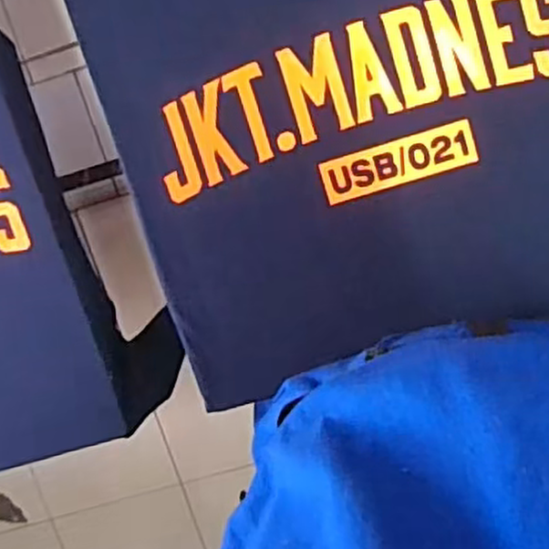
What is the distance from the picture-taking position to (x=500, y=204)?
550 mm

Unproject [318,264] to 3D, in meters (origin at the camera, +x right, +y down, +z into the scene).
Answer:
(0.037, -0.009, 0.575)

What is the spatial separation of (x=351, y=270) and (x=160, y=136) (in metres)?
0.18

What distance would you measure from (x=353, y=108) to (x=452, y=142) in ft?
0.27

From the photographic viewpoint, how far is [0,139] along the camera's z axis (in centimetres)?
59.7

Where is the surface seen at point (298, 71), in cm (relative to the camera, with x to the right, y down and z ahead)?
(2.0, -15.5, 55.1)

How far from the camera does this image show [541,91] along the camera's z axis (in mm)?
530

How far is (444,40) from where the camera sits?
0.53m

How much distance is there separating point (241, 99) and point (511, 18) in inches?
8.32

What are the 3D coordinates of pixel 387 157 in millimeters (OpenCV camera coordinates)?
(89, -91, 554)

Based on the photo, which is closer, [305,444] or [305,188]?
[305,444]

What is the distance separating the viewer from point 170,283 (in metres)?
0.60

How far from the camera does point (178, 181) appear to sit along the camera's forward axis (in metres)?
0.58

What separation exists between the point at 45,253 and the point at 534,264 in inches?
15.50

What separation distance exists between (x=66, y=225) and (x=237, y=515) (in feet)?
0.94

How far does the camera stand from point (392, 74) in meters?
0.54

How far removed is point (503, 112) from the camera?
53.7 cm

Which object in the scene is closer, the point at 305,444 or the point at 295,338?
the point at 305,444

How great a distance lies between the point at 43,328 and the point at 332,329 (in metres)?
0.25

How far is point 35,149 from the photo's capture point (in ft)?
2.03
